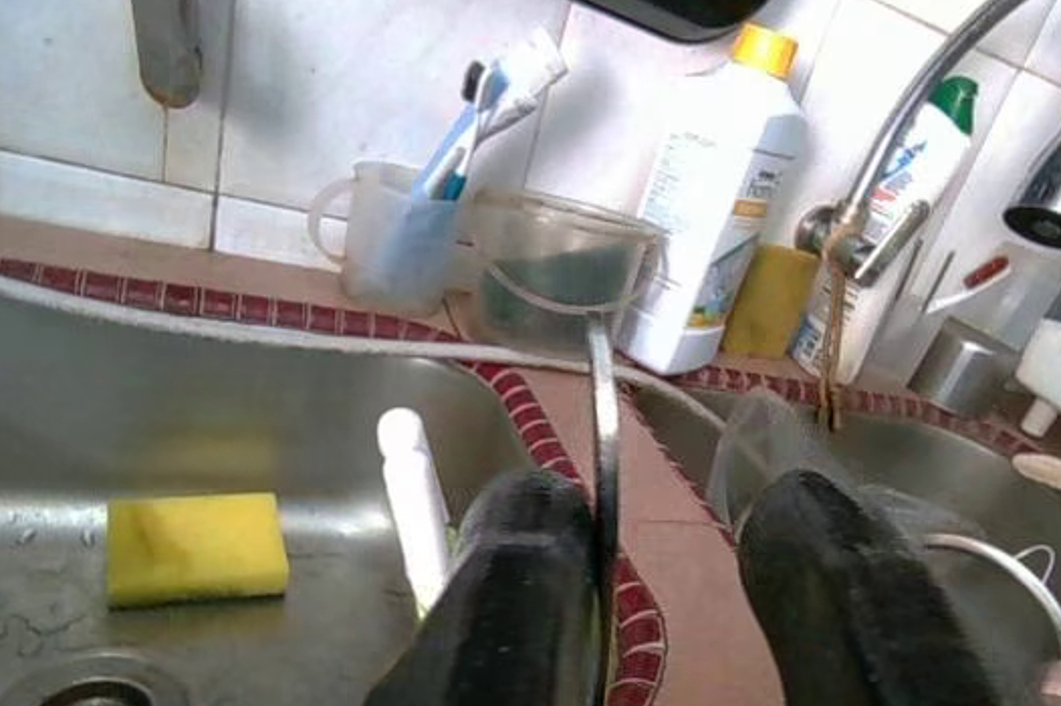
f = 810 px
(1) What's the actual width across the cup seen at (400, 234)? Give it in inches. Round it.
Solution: Approx. 4 in
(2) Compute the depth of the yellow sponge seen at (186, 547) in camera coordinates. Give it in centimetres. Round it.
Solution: Approx. 47 cm
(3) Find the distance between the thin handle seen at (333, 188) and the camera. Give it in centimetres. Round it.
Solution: Approx. 51 cm
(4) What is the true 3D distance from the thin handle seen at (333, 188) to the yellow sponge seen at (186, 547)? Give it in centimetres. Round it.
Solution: Approx. 24 cm
